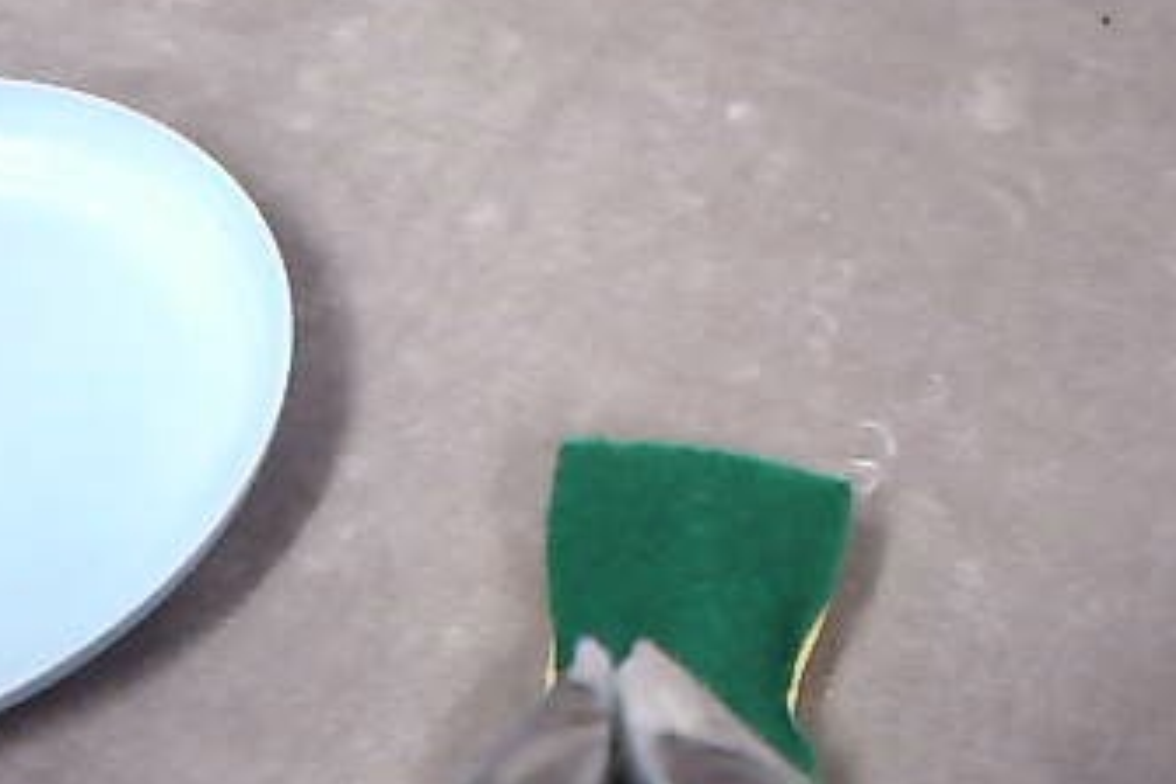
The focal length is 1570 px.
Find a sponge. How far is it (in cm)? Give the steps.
Location: (705, 554)
Endpoints: (549, 577), (819, 618)
Size in pixels = sqrt((819 - 549)^2 + (618 - 577)^2) = 273 px
Real size: about 6.0 cm
Distance = focal length * real size / size in pixels = 1570 * 6.0 / 273 = 34.5 cm
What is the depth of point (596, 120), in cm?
46.9
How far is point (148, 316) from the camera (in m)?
0.41
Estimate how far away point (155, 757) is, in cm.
34.8
